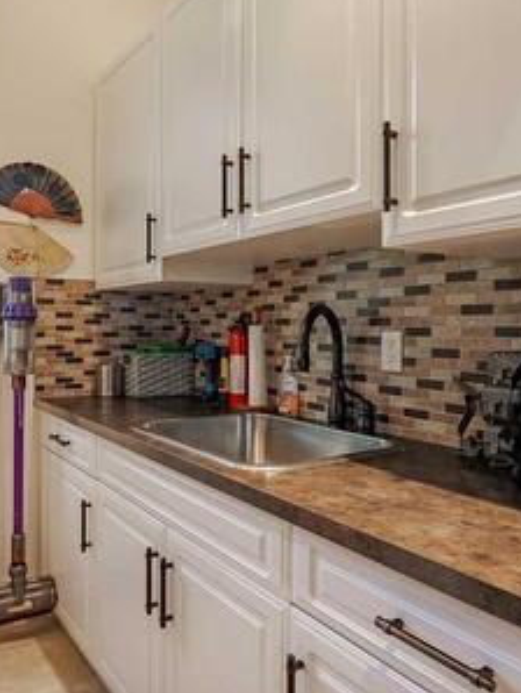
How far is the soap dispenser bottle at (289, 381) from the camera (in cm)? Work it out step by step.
Endpoints: (289, 354), (289, 416)
True span ≈ 20.0 cm
Span in the image = 416 − 354 = 62 px
Focal length ≈ 570 px
Depth = focal length × true span / span in the image = 570 × 20.0 / 62 = 183.9 cm
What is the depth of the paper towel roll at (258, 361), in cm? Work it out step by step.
Endpoints: (257, 324), (256, 409)
True span ≈ 29.7 cm
Span in the image = √((257 − 256)² + (409 − 324)²) = 85 px
Depth = focal length × true span / span in the image = 570 × 29.7 / 85 = 199.2 cm
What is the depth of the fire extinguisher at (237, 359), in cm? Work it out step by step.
Endpoints: (237, 319), (237, 409)
True span ≈ 32.1 cm
Span in the image = 409 − 319 = 90 px
Depth = focal length × true span / span in the image = 570 × 32.1 / 90 = 203.3 cm
